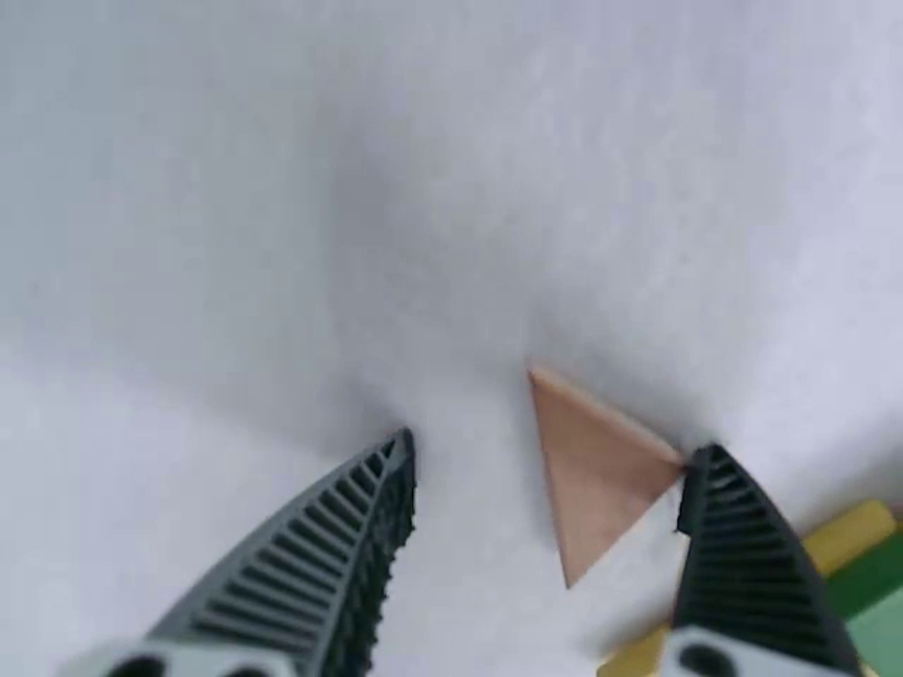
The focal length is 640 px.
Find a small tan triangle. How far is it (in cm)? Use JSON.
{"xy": [601, 471], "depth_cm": 11.2}
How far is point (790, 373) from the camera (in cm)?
10.7
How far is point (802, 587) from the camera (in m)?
0.085
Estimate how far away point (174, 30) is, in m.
0.086
